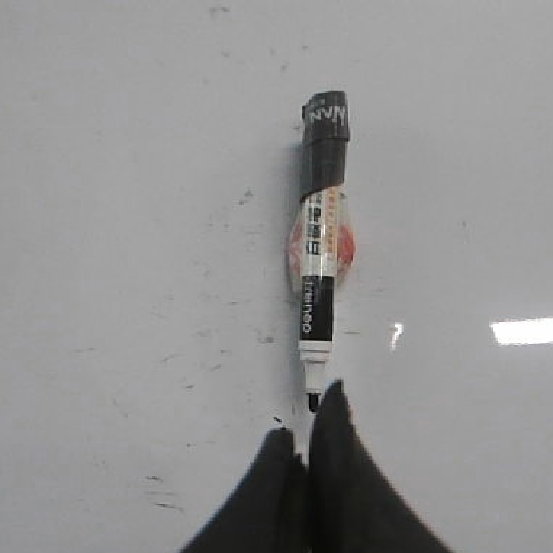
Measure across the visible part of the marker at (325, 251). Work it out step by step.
Real size ≈ 2.9 cm
Endpoints: (289, 251), (353, 251)
Size in pixels = 353 - 289 = 64 px
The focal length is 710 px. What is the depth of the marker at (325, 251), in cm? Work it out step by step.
Depth = focal length * real size / size in pixels = 710 * 2.9 / 64 = 32.2 cm
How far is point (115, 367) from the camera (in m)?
0.332
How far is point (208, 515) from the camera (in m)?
0.324
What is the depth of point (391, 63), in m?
0.340
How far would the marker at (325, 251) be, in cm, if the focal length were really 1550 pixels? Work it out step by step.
Depth = focal length * real size / size in pixels = 1550 * 2.9 / 64 = 70.2 cm
